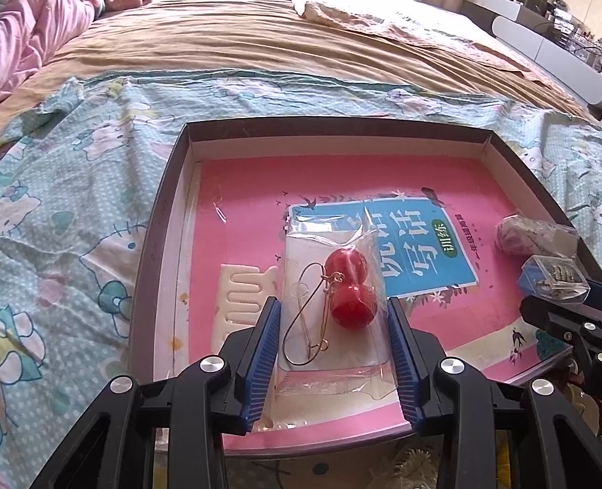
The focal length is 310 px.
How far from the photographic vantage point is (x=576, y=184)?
0.277 metres

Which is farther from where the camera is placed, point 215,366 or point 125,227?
point 125,227

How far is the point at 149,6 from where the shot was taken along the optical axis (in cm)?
84.1

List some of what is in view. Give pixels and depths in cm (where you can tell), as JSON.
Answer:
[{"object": "cream comb", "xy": [240, 294], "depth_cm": 13.5}, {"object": "dark shallow box", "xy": [165, 214], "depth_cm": 17.9}, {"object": "Hello Kitty sheet", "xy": [29, 264]}, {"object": "pink book", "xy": [240, 194], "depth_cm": 22.8}]

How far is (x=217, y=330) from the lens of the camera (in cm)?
12.4

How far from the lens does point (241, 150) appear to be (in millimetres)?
249

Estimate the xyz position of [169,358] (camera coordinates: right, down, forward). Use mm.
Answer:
(-69, 59, 145)

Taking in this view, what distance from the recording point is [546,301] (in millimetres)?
132

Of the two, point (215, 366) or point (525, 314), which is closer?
point (215, 366)

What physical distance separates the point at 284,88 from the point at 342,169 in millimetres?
177

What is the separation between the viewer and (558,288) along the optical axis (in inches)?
5.35

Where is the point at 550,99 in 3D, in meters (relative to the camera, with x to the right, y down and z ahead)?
(0.585, -0.346, 0.501)

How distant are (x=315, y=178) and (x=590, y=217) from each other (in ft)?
1.041

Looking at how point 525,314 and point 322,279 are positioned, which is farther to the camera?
point 525,314

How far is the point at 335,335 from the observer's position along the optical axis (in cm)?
10.6

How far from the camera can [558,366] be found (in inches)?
4.77

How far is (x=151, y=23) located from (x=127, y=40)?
165mm

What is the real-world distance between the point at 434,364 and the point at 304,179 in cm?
19.0
